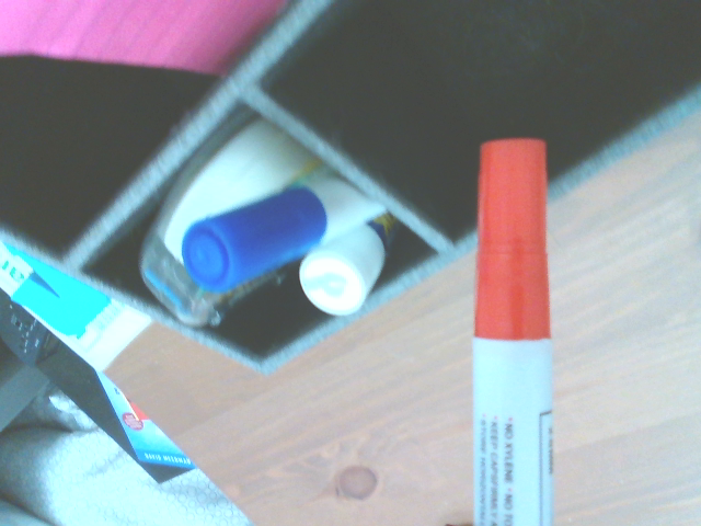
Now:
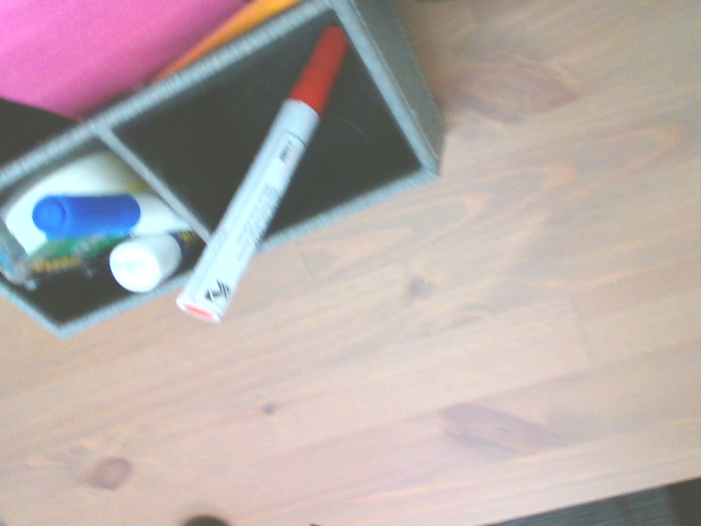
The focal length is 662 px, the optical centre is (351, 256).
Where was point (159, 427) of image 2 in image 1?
[395, 431]
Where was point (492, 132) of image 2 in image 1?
out of view
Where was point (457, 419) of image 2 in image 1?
out of view
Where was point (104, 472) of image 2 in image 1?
[347, 481]
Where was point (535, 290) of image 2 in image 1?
out of view
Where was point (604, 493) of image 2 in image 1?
out of view
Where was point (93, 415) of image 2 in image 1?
[322, 424]
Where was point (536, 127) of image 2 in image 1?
out of view
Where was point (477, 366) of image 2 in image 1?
out of view
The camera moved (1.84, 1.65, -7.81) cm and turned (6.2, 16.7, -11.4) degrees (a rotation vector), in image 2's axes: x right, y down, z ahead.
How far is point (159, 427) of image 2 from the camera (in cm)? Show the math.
Match in image 1: (395, 431)
Lens distortion: small
Without the rotation = (395, 431) rotated by (-6.2, -16.7, 11.4) degrees = (152, 503)
Shift in y = 503 - 427 = 76 px
Pixels from centre = 503 - 256 = 247 px
Depth = (focal length * move down - pixels from centre * move ahead) / shift = (662 * 1.65 - 247 * (-7.81)) / 76 = (1092.3 - (-1929.07)) / 76 = 3021.37 / 76 = 39.8 cm
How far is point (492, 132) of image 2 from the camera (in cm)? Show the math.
Match in image 1: out of view, so can't triangulate
Depth by eye ~ 30.3 cm
